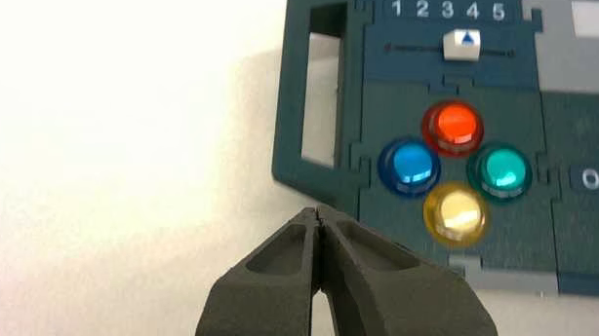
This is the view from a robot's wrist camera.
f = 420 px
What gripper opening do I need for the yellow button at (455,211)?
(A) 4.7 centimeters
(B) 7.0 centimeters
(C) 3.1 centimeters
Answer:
C
